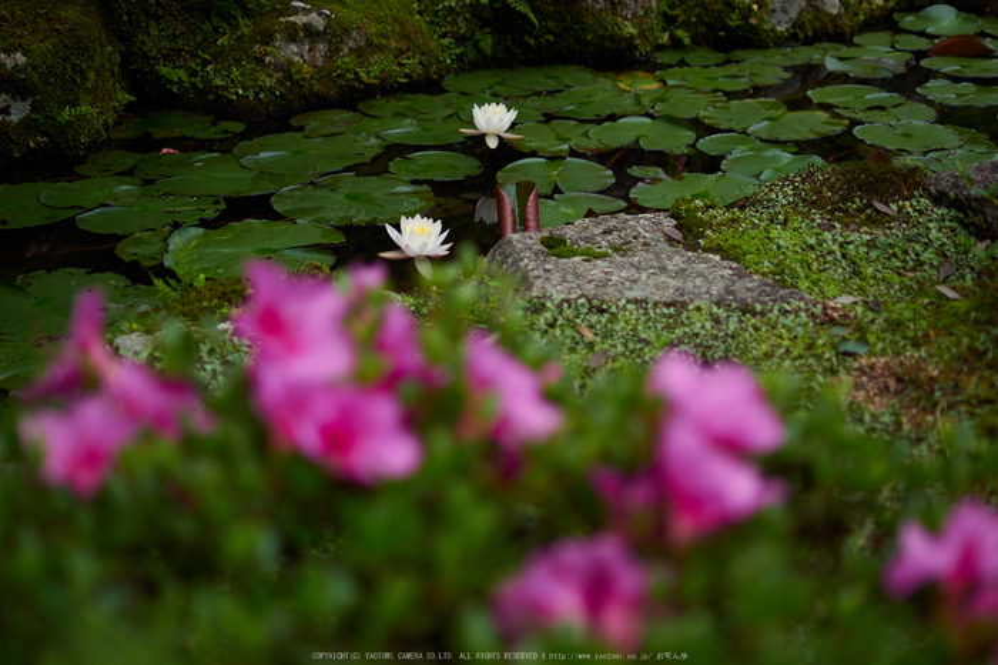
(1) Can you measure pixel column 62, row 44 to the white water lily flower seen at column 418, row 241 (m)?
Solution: approx. 1.392 meters
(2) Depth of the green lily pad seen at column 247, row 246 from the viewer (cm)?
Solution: approx. 202.2 centimeters
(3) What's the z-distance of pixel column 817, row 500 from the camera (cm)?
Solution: approx. 100.4 centimeters
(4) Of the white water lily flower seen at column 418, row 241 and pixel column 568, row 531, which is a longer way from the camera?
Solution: the white water lily flower seen at column 418, row 241
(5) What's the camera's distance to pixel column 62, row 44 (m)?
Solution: approx. 2.606 meters
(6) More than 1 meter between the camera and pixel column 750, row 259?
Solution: yes
